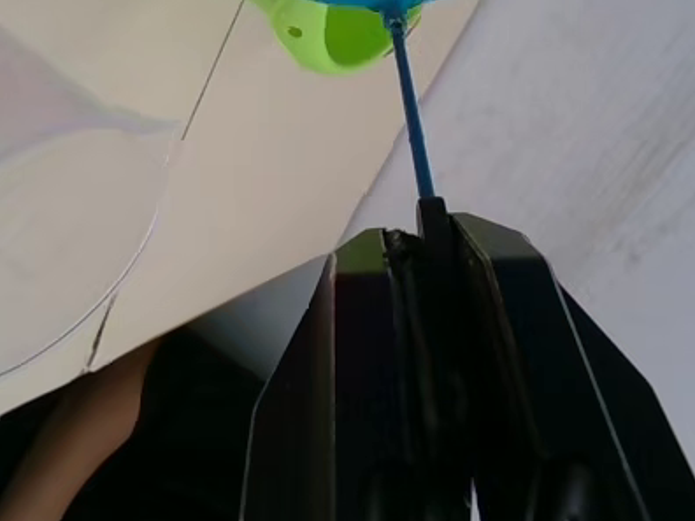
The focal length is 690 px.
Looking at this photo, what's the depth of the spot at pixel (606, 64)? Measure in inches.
26 inches or so.
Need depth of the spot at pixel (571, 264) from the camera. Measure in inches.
That's 29 inches.
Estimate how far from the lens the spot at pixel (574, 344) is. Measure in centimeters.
7 centimeters.
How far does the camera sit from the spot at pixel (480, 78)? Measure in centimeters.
The depth is 72 centimeters.
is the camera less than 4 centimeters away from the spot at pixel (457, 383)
no
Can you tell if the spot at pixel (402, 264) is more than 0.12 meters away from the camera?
no
